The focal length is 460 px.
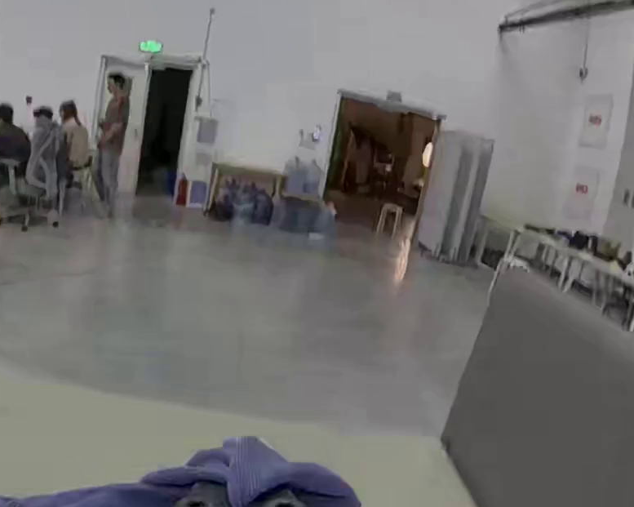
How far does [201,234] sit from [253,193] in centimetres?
131.3

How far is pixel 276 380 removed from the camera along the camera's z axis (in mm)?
2371

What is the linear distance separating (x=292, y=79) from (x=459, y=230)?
3.144 meters

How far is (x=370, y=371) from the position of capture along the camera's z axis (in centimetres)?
273.1

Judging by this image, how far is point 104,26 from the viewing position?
5.755 meters

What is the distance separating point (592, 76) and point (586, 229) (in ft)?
8.335

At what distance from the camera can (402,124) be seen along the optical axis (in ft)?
23.939

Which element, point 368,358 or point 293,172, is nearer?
point 368,358

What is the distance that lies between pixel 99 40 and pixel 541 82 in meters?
6.905

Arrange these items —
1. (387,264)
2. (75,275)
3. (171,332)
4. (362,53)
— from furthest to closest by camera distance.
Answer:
1. (362,53)
2. (387,264)
3. (75,275)
4. (171,332)

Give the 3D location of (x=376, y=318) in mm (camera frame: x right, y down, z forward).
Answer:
(480, 512, 3661)

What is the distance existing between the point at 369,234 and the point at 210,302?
4.262m

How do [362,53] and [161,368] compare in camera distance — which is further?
[362,53]

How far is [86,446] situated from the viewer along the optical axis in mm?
832

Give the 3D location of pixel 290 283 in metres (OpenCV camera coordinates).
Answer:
(-0.229, 0.266, 4.099)

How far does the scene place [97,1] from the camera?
563.3 cm

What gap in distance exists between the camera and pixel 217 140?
21.087 ft

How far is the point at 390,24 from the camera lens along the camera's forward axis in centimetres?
640.4

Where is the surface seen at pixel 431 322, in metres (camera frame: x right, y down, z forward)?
(0.985, 0.570, 3.883)

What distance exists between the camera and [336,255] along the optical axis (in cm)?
548.3

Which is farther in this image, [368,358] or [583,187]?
[583,187]

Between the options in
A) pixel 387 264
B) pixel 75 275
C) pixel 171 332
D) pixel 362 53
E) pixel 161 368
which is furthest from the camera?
pixel 362 53

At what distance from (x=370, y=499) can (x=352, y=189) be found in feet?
23.130
